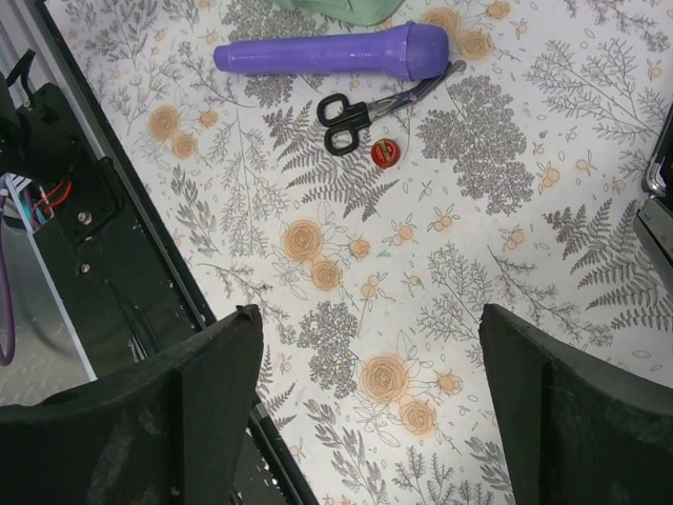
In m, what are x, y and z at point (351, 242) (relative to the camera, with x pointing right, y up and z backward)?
(0.015, 0.009, -0.416)

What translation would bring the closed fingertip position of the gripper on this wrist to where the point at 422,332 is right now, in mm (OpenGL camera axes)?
(62, -49, -234)

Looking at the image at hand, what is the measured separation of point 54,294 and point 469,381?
1.466 ft

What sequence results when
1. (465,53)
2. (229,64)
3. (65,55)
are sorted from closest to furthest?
(465,53) → (229,64) → (65,55)

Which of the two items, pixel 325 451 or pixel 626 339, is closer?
pixel 626 339

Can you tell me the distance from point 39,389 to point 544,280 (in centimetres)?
51.9

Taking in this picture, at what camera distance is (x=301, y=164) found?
44.6 centimetres

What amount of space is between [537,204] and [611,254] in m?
0.069

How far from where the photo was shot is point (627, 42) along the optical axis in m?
0.363

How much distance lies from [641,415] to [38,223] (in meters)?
0.616

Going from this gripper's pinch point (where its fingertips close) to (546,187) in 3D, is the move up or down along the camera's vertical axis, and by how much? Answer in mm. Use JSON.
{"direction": "up", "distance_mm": 74}

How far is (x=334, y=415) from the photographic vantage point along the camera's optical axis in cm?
39.7

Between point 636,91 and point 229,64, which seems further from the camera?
point 229,64

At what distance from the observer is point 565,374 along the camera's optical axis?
0.271 feet

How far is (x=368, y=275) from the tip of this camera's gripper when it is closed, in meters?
0.258

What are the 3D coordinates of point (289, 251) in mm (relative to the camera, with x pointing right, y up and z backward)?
(-43, 0, -435)

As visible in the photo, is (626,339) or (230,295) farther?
(230,295)

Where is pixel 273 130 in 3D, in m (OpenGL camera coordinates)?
(-0.061, 0.121, -0.462)

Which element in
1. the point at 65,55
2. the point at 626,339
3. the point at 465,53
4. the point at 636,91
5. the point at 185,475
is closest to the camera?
the point at 185,475

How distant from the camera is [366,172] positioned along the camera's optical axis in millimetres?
422

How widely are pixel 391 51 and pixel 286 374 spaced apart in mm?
299

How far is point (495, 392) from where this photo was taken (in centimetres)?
12.8

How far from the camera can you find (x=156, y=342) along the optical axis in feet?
1.528

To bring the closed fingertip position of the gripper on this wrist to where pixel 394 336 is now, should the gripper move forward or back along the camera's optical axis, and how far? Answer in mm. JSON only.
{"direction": "forward", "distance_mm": 241}

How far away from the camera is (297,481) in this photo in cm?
39.9

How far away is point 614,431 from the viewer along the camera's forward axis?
6.3 cm

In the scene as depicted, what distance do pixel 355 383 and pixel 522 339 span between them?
0.306 meters
